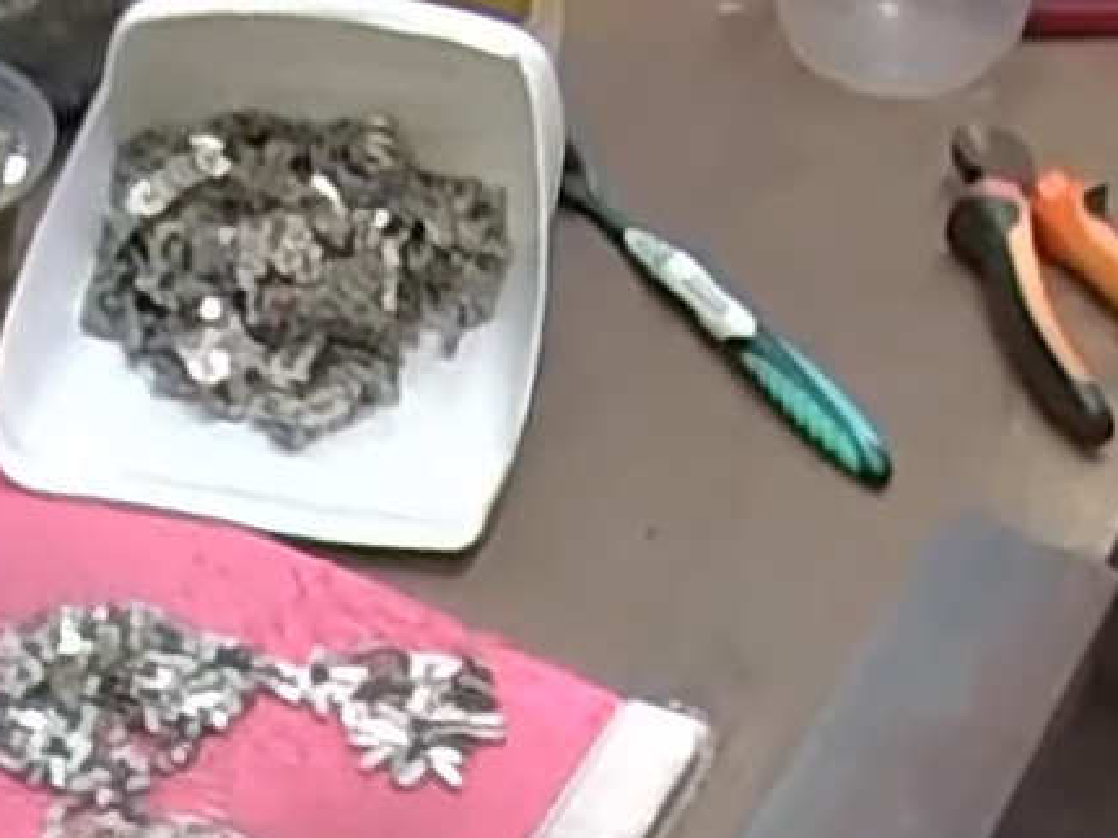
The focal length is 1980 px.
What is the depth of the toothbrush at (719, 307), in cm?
62.8
